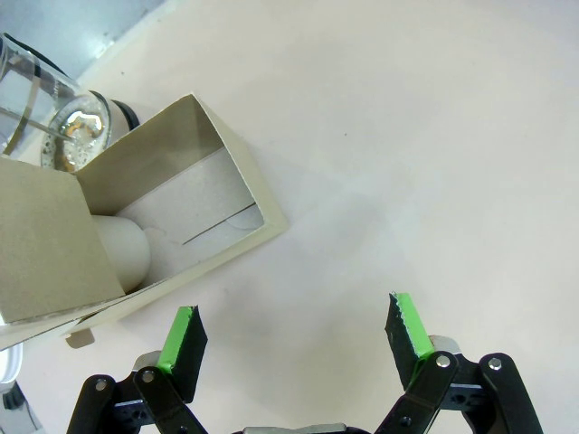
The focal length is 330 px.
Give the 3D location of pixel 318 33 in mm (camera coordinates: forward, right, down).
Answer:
(251, 26, -163)

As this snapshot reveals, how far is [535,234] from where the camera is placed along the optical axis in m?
0.212

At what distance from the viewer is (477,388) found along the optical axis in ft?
0.260

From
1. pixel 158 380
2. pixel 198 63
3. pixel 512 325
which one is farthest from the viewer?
pixel 198 63

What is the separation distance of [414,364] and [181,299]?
0.657 feet

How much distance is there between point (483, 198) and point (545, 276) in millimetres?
88

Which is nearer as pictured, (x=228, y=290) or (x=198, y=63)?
(x=228, y=290)

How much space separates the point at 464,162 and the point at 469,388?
193 mm

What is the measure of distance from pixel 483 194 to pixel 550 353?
0.156m

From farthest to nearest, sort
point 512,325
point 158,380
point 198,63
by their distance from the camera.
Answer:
1. point 198,63
2. point 512,325
3. point 158,380

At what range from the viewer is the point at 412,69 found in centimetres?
23.7

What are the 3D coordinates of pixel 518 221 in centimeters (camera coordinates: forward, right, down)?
(21.6, 18.2, -0.1)

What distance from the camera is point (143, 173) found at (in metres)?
0.226

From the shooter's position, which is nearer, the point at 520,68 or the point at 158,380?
the point at 158,380

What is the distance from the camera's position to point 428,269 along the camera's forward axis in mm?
224

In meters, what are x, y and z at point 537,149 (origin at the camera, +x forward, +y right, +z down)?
(0.216, 0.210, -0.061)

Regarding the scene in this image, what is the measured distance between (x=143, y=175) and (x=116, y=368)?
0.179m

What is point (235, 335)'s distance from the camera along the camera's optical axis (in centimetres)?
24.0

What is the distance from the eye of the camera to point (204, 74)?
0.859 ft

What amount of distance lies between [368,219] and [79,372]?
0.311 meters

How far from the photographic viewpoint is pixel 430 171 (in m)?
0.229

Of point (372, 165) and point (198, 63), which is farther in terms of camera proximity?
point (198, 63)

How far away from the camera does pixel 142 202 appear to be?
10.21 inches
